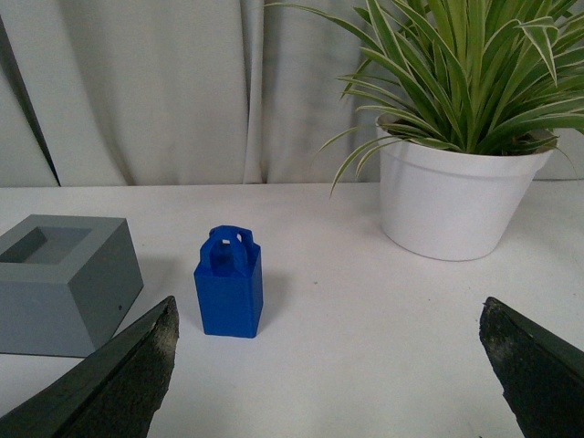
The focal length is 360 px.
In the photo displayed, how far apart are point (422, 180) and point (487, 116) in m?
0.090

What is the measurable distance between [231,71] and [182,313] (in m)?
0.323

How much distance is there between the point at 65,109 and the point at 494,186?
54.3cm

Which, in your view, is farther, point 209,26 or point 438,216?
point 209,26

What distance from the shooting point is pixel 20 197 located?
1.831 ft

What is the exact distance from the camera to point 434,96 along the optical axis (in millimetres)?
377

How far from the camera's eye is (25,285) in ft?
0.843

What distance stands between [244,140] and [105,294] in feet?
1.042

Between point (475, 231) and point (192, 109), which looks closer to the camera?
point (475, 231)

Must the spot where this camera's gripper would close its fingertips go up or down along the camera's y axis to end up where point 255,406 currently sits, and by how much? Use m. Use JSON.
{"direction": "down", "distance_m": 0.110}

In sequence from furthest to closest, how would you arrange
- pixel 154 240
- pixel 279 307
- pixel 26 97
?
pixel 26 97, pixel 154 240, pixel 279 307

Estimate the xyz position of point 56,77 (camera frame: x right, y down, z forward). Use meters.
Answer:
(-0.309, -0.191, 0.470)

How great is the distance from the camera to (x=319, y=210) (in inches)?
20.59

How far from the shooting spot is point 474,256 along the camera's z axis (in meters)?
0.418

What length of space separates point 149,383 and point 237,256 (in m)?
0.195

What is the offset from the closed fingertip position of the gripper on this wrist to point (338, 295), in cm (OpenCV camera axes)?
(3.9, 5.0, 26.6)

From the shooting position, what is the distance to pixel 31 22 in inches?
17.10

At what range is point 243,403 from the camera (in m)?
0.263

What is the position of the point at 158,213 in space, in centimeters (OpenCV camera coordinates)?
(-18.9, -1.3, 51.0)

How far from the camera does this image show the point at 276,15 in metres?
0.457

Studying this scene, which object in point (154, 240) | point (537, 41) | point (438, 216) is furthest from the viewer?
point (154, 240)

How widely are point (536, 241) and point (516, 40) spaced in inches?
10.54

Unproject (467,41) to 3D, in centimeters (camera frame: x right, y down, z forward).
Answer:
(16.6, -17.3, 34.2)

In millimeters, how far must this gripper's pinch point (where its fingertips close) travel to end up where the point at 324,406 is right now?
197

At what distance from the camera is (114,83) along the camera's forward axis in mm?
497

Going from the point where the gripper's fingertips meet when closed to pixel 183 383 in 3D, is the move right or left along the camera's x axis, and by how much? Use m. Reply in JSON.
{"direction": "left", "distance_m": 0.091}

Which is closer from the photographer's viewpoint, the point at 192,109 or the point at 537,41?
the point at 537,41
